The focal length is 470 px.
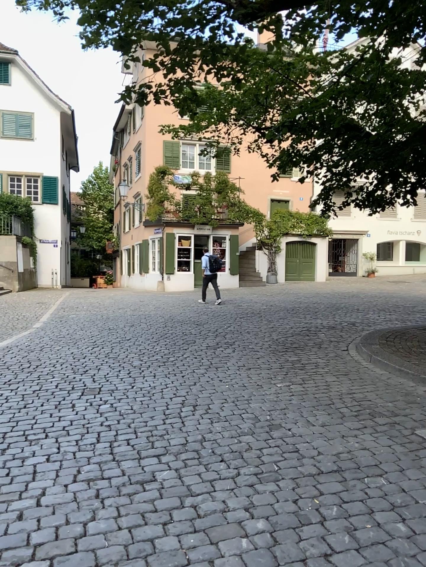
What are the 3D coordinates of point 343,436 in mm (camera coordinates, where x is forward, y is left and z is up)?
(3643, -1005, -1197)

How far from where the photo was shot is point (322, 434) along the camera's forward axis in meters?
3.69

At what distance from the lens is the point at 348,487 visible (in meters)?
2.87

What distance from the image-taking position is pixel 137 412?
4.25m

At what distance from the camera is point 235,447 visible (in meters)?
3.46

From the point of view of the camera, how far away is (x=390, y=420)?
3.95 m

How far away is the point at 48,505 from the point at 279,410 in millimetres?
2187

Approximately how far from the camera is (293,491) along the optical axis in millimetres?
2812

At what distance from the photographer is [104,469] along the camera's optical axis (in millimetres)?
3135

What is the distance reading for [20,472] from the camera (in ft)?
10.2

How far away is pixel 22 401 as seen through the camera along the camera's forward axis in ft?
14.9

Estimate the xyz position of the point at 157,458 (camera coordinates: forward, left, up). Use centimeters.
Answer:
(330, 39, -124)

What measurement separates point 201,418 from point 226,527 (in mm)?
1623

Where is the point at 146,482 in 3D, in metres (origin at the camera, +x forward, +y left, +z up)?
(2.95, 0.42, -1.26)
